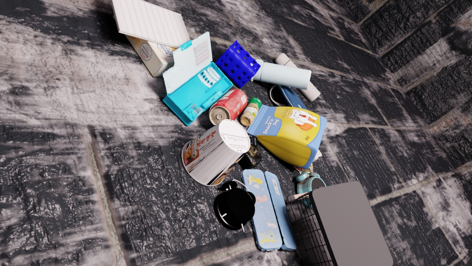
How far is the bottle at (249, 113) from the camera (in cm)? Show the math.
Opposite edges: (257, 98), (243, 125)
Real span across the view ~ 9.2 cm
Span in the image = sqrt((257 - 243)**2 + (125 - 98)**2) = 30 px
Focal length ~ 340 px
Depth = focal length * real span / span in the image = 340 * 9.2 / 30 = 104.3 cm
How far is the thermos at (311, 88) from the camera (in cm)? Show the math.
Opposite edges: (278, 55), (316, 98)
Real span across the view ~ 22.8 cm
Span in the image = sqrt((316 - 278)**2 + (98 - 55)**2) = 57 px
Depth = focal length * real span / span in the image = 340 * 22.8 / 57 = 136.0 cm
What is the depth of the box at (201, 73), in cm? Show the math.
Opposite edges: (208, 32), (186, 125)
Real span across the view ~ 25.0 cm
Span in the image = sqrt((208 - 186)**2 + (125 - 32)**2) = 96 px
Depth = focal length * real span / span in the image = 340 * 25.0 / 96 = 88.5 cm
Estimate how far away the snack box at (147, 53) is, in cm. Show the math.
Opposite edges: (125, 35), (175, 49)
Real span across the view ~ 13.7 cm
Span in the image = sqrt((175 - 125)**2 + (49 - 35)**2) = 52 px
Depth = focal length * real span / span in the image = 340 * 13.7 / 52 = 89.6 cm
